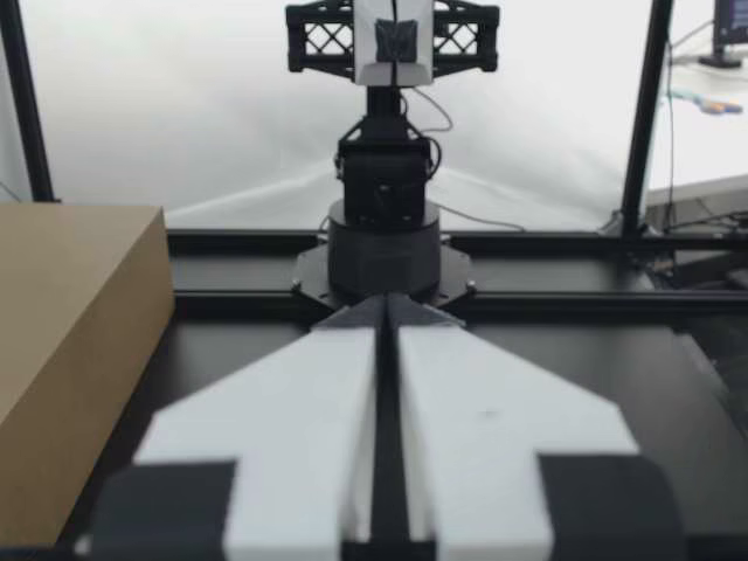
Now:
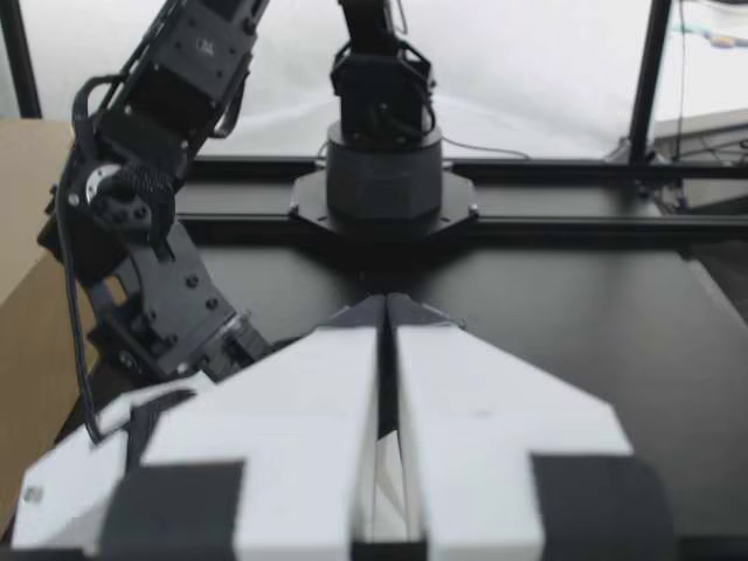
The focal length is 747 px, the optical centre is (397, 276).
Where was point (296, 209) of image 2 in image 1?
[298, 286]
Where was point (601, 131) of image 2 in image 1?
[595, 204]
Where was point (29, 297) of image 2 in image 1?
[42, 390]
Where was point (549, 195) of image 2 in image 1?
[545, 268]
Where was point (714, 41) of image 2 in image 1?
[704, 107]
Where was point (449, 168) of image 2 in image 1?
[447, 242]
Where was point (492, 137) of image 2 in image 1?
[489, 208]
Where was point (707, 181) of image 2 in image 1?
[699, 253]
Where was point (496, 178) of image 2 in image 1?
[492, 250]
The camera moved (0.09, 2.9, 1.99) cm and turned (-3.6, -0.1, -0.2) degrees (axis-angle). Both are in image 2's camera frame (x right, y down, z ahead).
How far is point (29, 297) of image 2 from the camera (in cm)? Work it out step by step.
In image 1: (42, 390)
Lens distortion: small
With the camera's turn undone = (42, 390) rotated by (3.6, 0.1, 0.2) degrees = (46, 341)
Parallax in y = 341 - 297 = 44 px
Pixels from centre = 341 - 276 = 65 px
Depth = (focal length * move down - pixels from centre * move ahead) / parallax = (747 * 2.9 - 65 * 1.99) / 44 = (2166.3 - 129.35) / 44 = 2036.95 / 44 = 46.3 cm
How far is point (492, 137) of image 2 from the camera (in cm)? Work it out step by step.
In image 1: (489, 208)
Lens distortion: small
With the camera's turn undone = (489, 208) rotated by (3.6, 0.1, 0.2) degrees = (491, 161)
Parallax in y = 161 - 137 = 24 px
Pixels from centre = 161 - 276 = -115 px
Depth = (focal length * move down - pixels from centre * move ahead) / parallax = (747 * 2.9 - (-115) * 1.99) / 24 = (2166.3 - (-228.85)) / 24 = 2395.15 / 24 = 99.8 cm
